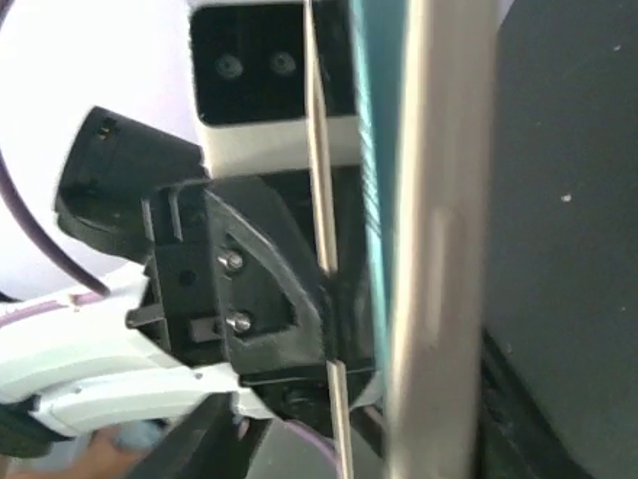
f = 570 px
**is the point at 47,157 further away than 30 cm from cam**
Yes

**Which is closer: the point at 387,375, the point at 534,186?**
The point at 387,375

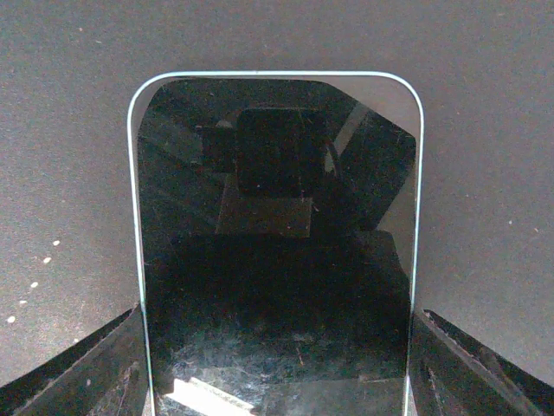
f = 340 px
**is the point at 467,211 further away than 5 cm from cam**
Yes

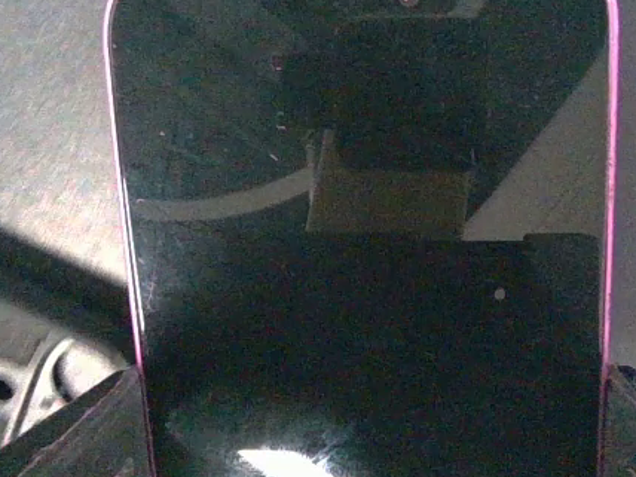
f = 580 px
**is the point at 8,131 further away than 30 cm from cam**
No

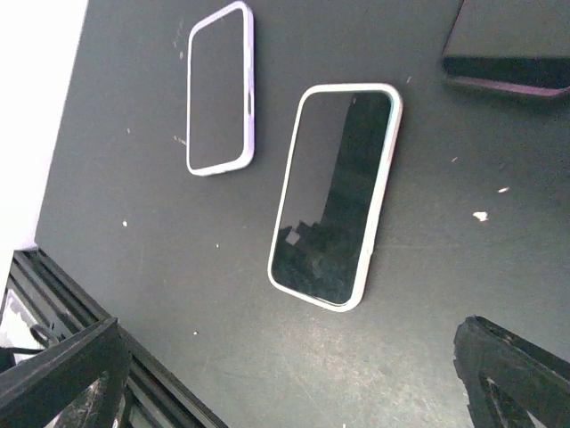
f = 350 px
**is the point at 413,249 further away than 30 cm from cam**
No

